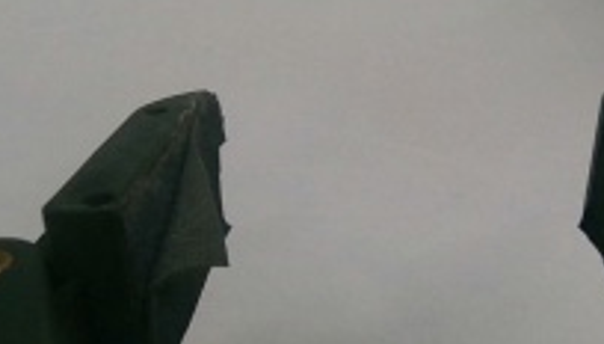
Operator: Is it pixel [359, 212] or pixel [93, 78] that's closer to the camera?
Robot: pixel [359, 212]
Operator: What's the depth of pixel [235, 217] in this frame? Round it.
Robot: 0.18 metres
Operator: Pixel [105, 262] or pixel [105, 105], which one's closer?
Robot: pixel [105, 262]
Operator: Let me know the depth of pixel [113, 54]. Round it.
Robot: 0.22 metres
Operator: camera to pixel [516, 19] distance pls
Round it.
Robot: 0.25 metres
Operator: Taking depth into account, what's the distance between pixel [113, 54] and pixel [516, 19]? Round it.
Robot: 0.15 metres
